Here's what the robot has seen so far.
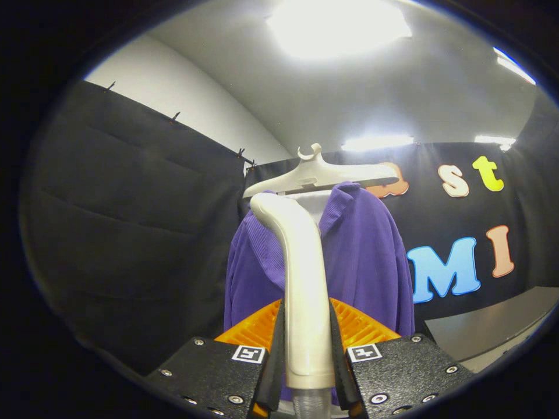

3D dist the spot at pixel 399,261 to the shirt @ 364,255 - 0.064 meters
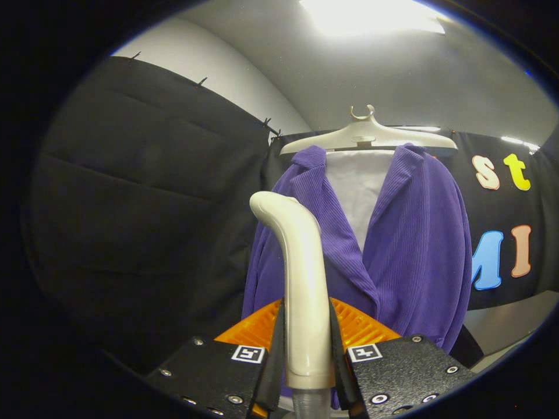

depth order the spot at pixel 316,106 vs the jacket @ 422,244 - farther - the spot at pixel 316,106
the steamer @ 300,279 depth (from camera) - 0.118 meters
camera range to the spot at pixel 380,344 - 0.055 meters
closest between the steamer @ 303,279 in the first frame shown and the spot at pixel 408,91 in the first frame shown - the steamer @ 303,279 in the first frame shown
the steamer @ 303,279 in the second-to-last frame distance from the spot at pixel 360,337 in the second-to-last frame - 0.058 meters
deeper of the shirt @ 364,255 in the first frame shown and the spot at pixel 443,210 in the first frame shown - the spot at pixel 443,210 in the first frame shown
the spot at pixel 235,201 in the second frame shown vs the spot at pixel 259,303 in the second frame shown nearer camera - the spot at pixel 259,303 in the second frame shown
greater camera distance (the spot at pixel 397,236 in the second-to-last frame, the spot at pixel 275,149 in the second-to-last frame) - the spot at pixel 275,149 in the second-to-last frame
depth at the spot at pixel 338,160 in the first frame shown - 1.057 meters
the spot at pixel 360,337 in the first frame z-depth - 0.072 meters
